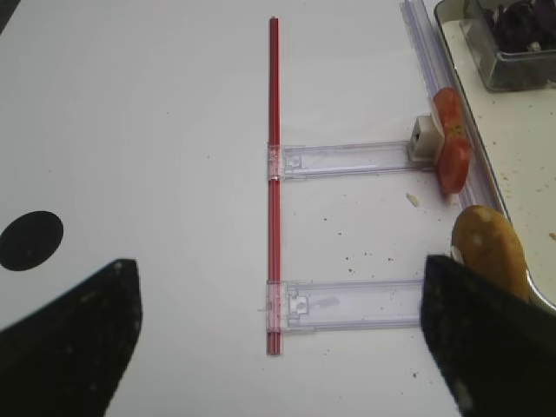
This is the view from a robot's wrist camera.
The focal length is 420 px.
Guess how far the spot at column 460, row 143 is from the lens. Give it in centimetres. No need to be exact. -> That's 33 cm.
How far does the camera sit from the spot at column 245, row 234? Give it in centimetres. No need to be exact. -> Roughly 36 cm.
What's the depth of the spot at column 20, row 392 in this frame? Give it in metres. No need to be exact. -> It's roughly 0.07 m from the lens.
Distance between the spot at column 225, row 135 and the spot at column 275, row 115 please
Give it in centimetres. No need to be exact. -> Around 6 cm, point to point.
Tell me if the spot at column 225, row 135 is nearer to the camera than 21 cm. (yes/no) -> No.
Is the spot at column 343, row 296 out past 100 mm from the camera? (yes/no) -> Yes.
